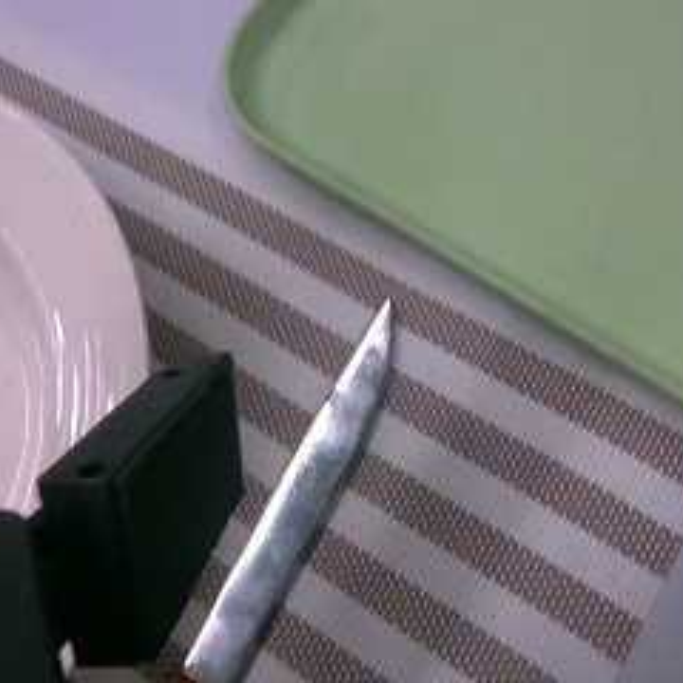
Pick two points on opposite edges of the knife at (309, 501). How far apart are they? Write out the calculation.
Actual span ≈ 1.7 cm
Opposite edges: (276, 484), (331, 513)
Span in pixels = √((331 - 276)² + (513 - 484)²) = 62 px
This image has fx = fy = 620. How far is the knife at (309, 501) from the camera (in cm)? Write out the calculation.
Distance from the camera = focal length · actual span / span in pixels = 620 · 1.7 / 62 = 17.0 cm
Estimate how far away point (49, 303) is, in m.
0.17
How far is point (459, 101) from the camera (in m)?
0.20
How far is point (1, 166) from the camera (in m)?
0.18
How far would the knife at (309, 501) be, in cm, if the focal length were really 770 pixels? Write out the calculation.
Distance from the camera = focal length · actual span / span in pixels = 770 · 1.7 / 62 = 21.1 cm
